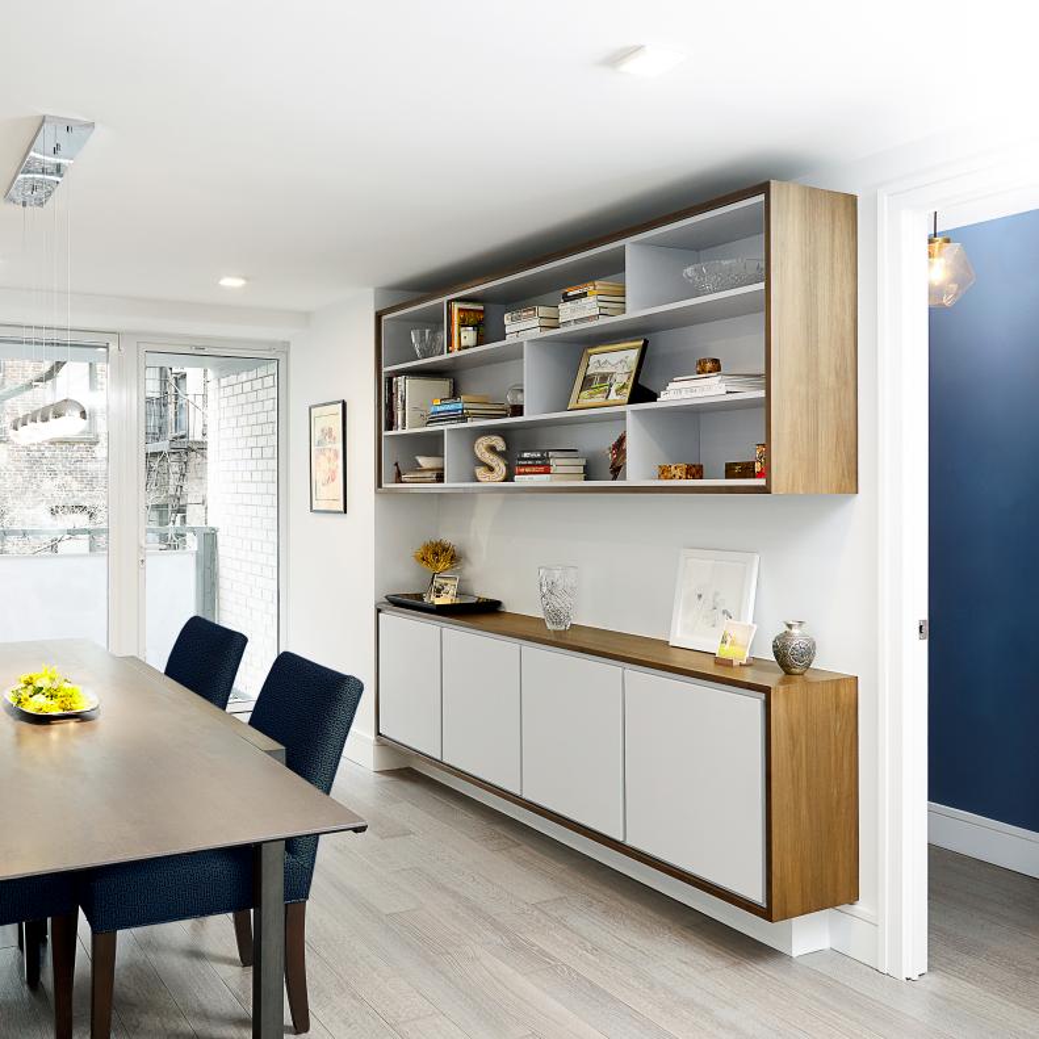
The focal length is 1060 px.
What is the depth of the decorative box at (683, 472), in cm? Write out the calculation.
Endpoints: (656, 471), (703, 471)
Actual size ≈ 14.9 cm
Size in the image = 703 − 656 = 47 px
Distance from the camera = focal length × actual size / size in the image = 1060 × 14.9 / 47 = 336.0 cm
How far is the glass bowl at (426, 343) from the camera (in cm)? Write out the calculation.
Endpoints: (411, 343), (442, 343)
Actual size ≈ 14.4 cm
Size in the image = 442 − 411 = 31 px
Distance from the camera = focal length × actual size / size in the image = 1060 × 14.4 / 31 = 492.4 cm
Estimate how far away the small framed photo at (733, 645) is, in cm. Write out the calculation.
Endpoints: (742, 622), (733, 664)
Actual size ≈ 13.6 cm
Size in the image = √((742 − 733)² + (664 − 622)²) = 43 px
Distance from the camera = focal length × actual size / size in the image = 1060 × 13.6 / 43 = 335.3 cm
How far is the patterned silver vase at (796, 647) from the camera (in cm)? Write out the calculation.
Endpoints: (793, 620), (793, 675)
Actual size ≈ 16.1 cm
Size in the image = 675 − 620 = 55 px
Distance from the camera = focal length × actual size / size in the image = 1060 × 16.1 / 55 = 310.3 cm
